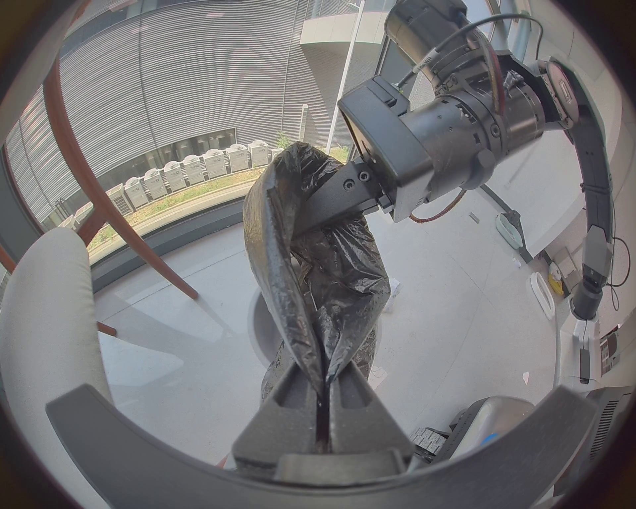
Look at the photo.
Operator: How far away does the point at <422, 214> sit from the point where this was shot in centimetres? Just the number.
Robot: 97.8
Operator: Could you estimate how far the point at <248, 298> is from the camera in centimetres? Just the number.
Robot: 50.4
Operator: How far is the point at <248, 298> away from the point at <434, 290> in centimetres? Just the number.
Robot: 73.3
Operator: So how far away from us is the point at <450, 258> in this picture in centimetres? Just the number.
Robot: 79.2
